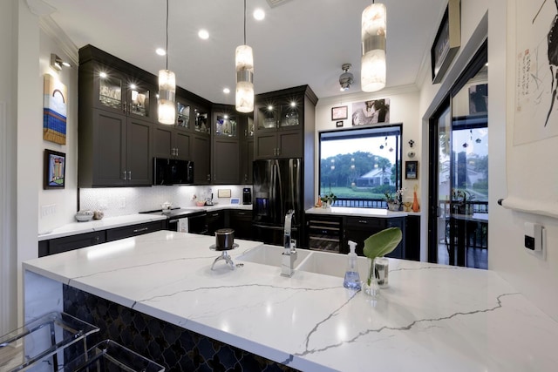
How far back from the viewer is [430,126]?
122 inches

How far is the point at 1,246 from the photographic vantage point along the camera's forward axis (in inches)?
72.2

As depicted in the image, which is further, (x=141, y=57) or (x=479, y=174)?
(x=141, y=57)

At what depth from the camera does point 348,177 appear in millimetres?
4246

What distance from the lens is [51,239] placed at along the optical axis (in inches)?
82.8

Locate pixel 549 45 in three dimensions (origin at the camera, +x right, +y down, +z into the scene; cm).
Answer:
(94, -49, 77)

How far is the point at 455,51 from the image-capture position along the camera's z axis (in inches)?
66.8

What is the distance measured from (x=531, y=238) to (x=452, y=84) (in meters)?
1.78

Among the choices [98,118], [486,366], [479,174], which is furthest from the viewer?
[98,118]

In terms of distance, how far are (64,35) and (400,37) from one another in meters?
3.66

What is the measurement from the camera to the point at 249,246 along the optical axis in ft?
5.46

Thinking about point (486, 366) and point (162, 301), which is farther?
point (162, 301)

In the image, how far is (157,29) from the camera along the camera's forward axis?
2303mm

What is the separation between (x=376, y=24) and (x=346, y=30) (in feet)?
5.16

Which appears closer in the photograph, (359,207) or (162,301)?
(162,301)

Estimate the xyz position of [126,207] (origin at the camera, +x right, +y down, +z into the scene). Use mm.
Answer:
(-2309, 331, 3365)

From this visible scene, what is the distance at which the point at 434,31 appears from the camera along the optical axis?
7.54 feet

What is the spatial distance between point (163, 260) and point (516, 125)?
1.90m

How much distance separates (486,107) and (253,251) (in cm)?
189

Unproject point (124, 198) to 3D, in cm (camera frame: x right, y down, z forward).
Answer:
(-232, 18, 333)

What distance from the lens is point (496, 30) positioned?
44.9 inches

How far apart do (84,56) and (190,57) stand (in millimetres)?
1251

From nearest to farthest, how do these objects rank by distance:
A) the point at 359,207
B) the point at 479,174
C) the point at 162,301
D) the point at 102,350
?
the point at 162,301 → the point at 102,350 → the point at 479,174 → the point at 359,207
